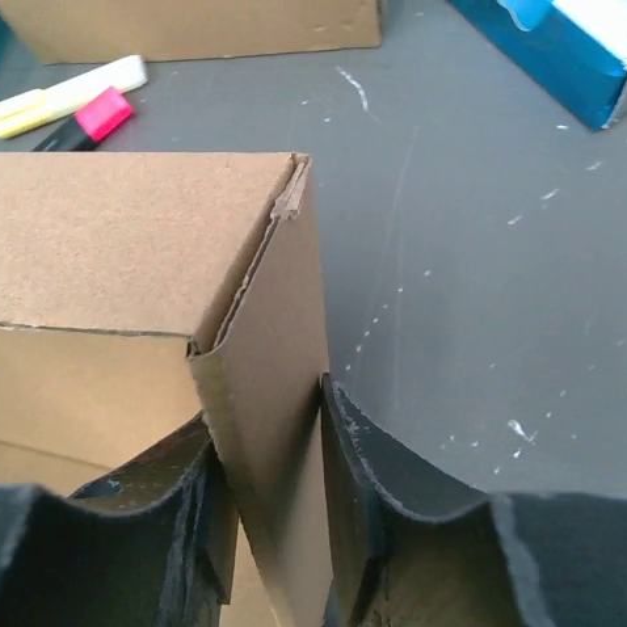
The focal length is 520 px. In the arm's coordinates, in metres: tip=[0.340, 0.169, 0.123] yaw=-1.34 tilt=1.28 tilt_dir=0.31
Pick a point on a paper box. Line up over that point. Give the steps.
Paper box: pixel (66, 32)
Where the gripper would land: (284, 389)
Error right in the picture ≈ -0.177 m
Error up in the picture ≈ 0.278 m
Picture right, in the arm's axes = (cos(yaw), sin(yaw)) = (cos(-1.34), sin(-1.34)) = (0.229, -0.973)
Picture up, in the arm's axes = (-sin(yaw), cos(yaw)) = (0.973, 0.229)
Move = error right × picture right + error up × picture up = -0.177 × (0.229, -0.973) + 0.278 × (0.973, 0.229) = (0.230, 0.236) m
Goal = tip + move = (0.340, 0.169) + (0.230, 0.236) = (0.570, 0.405) m
Length of the move = √(0.230² + 0.236²) = 0.330 m
Lined up before the move (within 0.02 m)? 0.330 ≥ 0.02, so no
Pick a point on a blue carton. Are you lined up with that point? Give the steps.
Blue carton: pixel (602, 55)
Where the gripper would land: (284, 389)
Error right in the picture ≈ 0.136 m
Error up in the picture ≈ 0.168 m
Picture right, in the arm's axes = (cos(yaw), sin(yaw)) = (cos(-1.34), sin(-1.34)) = (0.229, -0.973)
Picture up, in the arm's axes = (-sin(yaw), cos(yaw)) = (0.973, 0.229)
Move = error right × picture right + error up × picture up = 0.136 × (0.229, -0.973) + 0.168 × (0.973, 0.229) = (0.195, -0.094) m
Goal = tip + move = (0.340, 0.169) + (0.195, -0.094) = (0.535, 0.075) m
Length of the move = √(0.195² + (-0.094)²) = 0.216 m
Lined up (within 0.02 m)? 0.216 ≥ 0.02, so no
